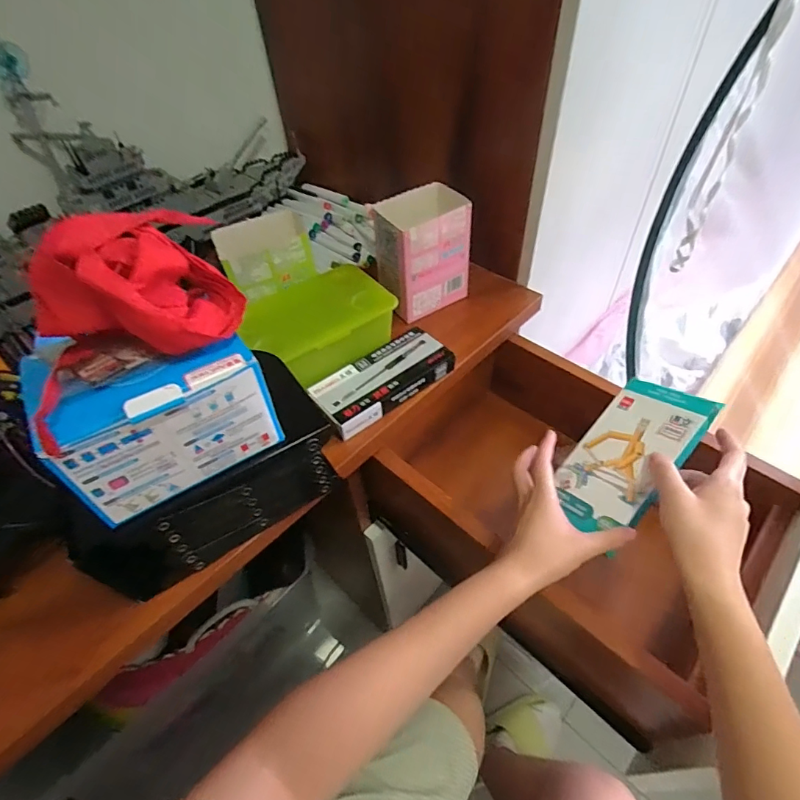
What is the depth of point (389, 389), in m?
0.486
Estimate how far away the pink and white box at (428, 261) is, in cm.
56.2
